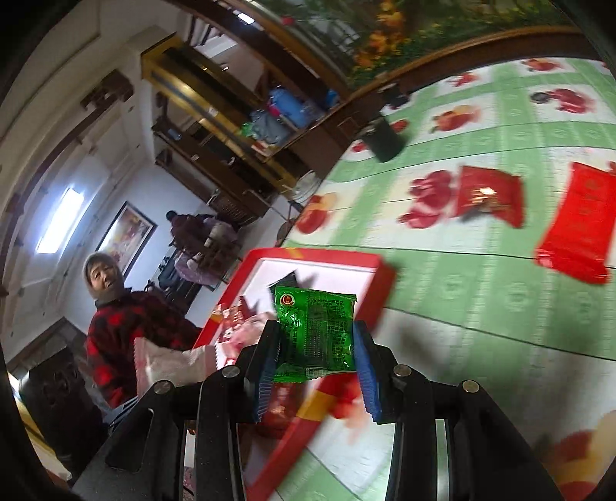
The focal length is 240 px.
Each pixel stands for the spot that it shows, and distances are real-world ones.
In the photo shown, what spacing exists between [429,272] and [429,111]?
1.121 feet

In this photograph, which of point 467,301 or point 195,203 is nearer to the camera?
point 467,301

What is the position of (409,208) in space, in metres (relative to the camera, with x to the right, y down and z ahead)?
(0.101, -0.061, 0.234)

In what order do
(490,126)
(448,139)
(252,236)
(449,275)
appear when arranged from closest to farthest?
(449,275) → (490,126) → (448,139) → (252,236)

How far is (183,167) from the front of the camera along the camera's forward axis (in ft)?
12.57

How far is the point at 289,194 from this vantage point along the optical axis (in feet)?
7.56

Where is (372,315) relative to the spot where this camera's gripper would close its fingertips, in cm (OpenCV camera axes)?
(4.4, 0.3, 5.2)

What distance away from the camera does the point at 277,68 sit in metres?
1.12

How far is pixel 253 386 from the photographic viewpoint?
71 mm

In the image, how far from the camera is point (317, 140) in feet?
4.58

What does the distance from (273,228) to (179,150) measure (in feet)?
6.72

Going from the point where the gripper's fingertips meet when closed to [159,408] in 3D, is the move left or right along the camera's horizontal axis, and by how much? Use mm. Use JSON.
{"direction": "left", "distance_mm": 50}

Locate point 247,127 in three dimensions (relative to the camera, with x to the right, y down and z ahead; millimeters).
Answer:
(-556, -1148, 1679)

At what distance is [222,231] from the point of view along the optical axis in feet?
10.34

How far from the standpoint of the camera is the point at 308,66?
1.04 metres

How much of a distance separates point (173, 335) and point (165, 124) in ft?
11.70

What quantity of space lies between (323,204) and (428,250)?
234 mm

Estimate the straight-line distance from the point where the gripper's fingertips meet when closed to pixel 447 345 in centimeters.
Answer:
8.6

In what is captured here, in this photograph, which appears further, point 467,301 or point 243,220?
point 243,220

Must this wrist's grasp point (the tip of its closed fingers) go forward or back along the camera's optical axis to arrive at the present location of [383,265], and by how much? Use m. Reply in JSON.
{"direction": "forward", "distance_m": 0.057}

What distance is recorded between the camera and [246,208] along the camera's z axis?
11.892ft

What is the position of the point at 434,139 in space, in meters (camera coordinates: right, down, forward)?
(0.170, -0.178, 0.269)

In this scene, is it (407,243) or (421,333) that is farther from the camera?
(407,243)

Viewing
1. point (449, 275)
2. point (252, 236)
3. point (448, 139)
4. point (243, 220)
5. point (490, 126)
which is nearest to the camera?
point (449, 275)

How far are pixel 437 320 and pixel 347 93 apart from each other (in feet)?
4.79

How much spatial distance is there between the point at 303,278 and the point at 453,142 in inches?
10.38

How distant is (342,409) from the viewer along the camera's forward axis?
154mm
